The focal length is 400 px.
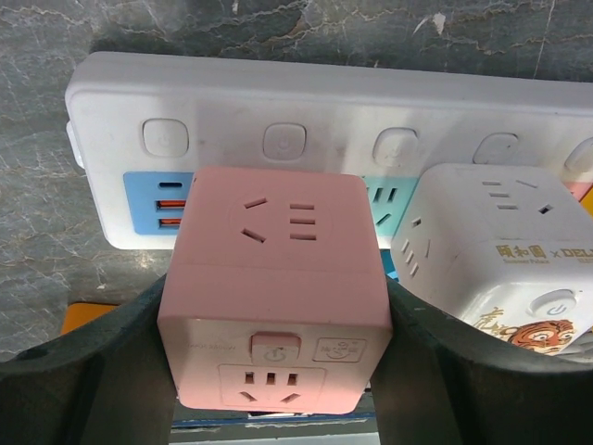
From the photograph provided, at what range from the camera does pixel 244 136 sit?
0.459 feet

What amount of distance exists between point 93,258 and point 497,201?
0.656 ft

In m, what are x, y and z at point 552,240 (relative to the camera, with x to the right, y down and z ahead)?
(0.081, 0.006, 0.130)

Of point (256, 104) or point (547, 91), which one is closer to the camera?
point (256, 104)

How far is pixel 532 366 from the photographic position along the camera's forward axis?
0.061m

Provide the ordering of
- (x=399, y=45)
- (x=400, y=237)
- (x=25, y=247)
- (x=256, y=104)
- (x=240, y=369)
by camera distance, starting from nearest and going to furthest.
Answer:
(x=240, y=369) < (x=256, y=104) < (x=399, y=45) < (x=400, y=237) < (x=25, y=247)

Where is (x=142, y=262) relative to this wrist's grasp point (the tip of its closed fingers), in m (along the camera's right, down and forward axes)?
(-0.080, 0.004, 0.076)

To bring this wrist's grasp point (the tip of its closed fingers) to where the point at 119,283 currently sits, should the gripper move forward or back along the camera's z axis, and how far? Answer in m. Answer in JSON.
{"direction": "forward", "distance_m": 0.086}

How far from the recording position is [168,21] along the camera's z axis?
0.452ft

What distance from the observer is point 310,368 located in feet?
0.355

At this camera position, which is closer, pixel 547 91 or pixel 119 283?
pixel 547 91

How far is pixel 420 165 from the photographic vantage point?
0.522 feet

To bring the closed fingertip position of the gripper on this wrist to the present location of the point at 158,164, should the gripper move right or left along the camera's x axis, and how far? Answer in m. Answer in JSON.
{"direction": "left", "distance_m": 0.042}

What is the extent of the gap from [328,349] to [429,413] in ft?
0.095

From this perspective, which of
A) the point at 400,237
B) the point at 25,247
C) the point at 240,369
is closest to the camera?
the point at 240,369

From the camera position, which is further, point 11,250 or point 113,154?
point 11,250

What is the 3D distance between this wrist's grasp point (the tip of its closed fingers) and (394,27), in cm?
10.2

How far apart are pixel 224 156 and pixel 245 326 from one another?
0.233 feet

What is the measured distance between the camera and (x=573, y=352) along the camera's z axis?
0.346m

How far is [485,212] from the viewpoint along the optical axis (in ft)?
0.448

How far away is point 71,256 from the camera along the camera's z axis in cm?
21.4

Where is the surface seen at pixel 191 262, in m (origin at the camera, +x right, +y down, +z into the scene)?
(-0.028, 0.011, 0.104)

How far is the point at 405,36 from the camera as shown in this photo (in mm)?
153

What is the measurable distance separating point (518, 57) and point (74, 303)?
0.268m

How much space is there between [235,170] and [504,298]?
0.307 feet

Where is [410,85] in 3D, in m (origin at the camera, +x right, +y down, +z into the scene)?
(0.040, -0.049, 0.145)

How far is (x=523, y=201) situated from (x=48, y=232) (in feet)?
0.704
